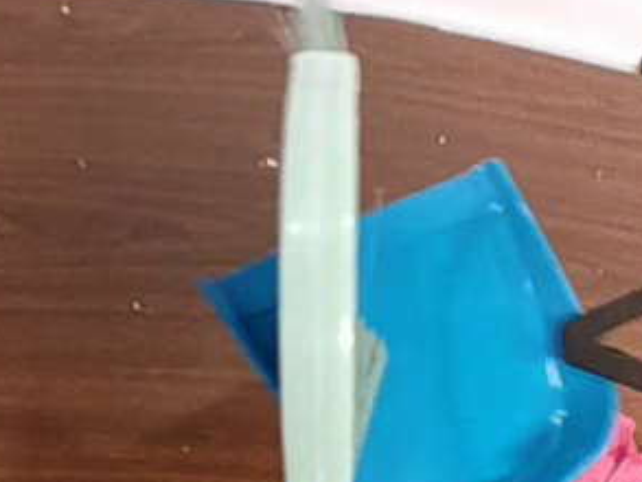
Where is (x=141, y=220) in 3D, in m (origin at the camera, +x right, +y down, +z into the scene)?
(-0.113, -0.014, 0.454)

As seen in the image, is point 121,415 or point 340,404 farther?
point 121,415

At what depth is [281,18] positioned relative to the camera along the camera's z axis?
23.21 inches

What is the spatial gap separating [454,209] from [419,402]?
71 millimetres

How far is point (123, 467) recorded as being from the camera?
0.368 m

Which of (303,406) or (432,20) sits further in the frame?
(432,20)

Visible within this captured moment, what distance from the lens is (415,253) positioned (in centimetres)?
25.5

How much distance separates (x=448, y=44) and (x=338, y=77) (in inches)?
21.24

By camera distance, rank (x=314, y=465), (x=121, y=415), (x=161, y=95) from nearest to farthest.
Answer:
(x=314, y=465)
(x=121, y=415)
(x=161, y=95)

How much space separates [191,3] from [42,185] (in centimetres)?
21.4

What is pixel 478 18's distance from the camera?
658 millimetres

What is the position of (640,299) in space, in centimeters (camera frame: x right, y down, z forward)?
(11.2, 1.8, 24.1)

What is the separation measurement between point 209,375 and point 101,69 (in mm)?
249

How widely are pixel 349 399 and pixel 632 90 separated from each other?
0.669m

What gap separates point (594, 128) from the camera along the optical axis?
2.035 ft

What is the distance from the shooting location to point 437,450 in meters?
0.236

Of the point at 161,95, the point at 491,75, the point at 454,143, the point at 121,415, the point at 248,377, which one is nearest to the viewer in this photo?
the point at 121,415

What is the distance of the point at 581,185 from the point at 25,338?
17.01 inches

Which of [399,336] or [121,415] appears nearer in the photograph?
[399,336]

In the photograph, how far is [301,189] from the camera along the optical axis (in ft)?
0.342

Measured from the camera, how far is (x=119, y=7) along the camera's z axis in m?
0.555

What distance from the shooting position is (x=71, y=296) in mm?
414

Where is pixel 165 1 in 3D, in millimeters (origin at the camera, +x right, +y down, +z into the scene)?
(-124, -197, 572)
